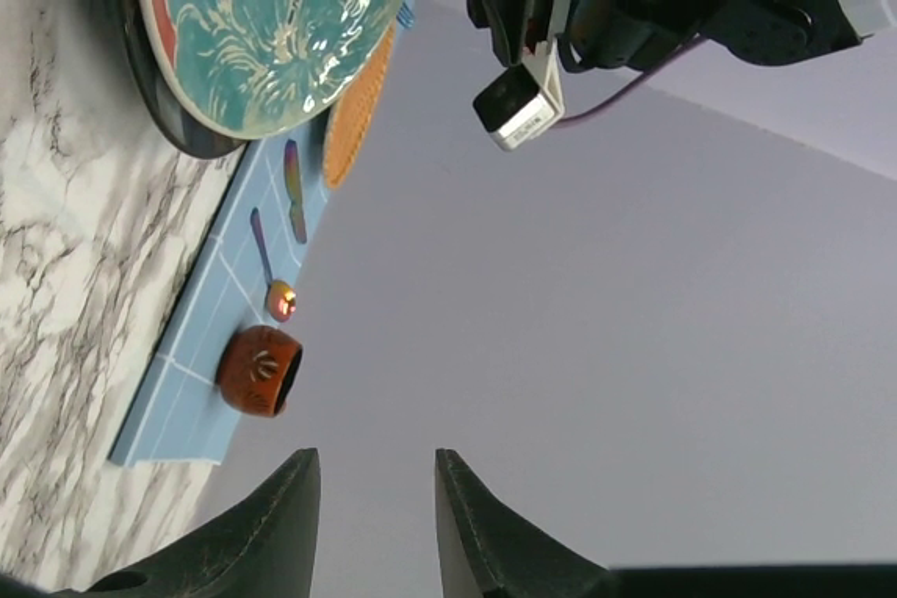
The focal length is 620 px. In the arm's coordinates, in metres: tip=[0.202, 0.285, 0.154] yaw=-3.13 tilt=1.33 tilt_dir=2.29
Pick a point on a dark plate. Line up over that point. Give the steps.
Dark plate: pixel (199, 141)
Spot straight below the gripper: left of the image
Gap right in the image ≈ 0.071 m
Gap up in the image ≈ -0.123 m
Image right, in the arm's axes = (cos(yaw), sin(yaw)) = (cos(-3.13), sin(-3.13)) = (-1.000, -0.012)
Image up, in the arm's axes = (-sin(yaw), cos(yaw)) = (0.012, -1.000)
Move = gap right × image right + gap up × image up = 0.071 × (-1.000, -0.012) + (-0.123) × (0.012, -1.000) = (-0.072, 0.122) m
New position = tip + move = (0.202, 0.285) + (-0.072, 0.122) = (0.130, 0.407) m
Distance to move = √((-0.072)² + 0.122²) = 0.142 m
Lined up already (within 0.02 m)? 0.142 ≥ 0.02, so no
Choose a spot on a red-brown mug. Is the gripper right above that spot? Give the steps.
Red-brown mug: pixel (262, 359)
Spot straight below the gripper: left of the image
Gap right in the image ≈ -0.051 m (measured parallel to the ground, though from here the point appears right of the landing spot)
Gap up in the image ≈ -0.381 m
Image right, in the arm's axes = (cos(yaw), sin(yaw)) = (cos(-3.13), sin(-3.13)) = (-1.000, -0.012)
Image up, in the arm's axes = (-sin(yaw), cos(yaw)) = (0.012, -1.000)
Move = gap right × image right + gap up × image up = -0.051 × (-1.000, -0.012) + (-0.381) × (0.012, -1.000) = (0.046, 0.382) m
New position = tip + move = (0.202, 0.285) + (0.046, 0.382) = (0.248, 0.667) m
Distance to move = √(0.046² + 0.382²) = 0.385 m
Lined up (within 0.02 m)? 0.385 ≥ 0.02, so no
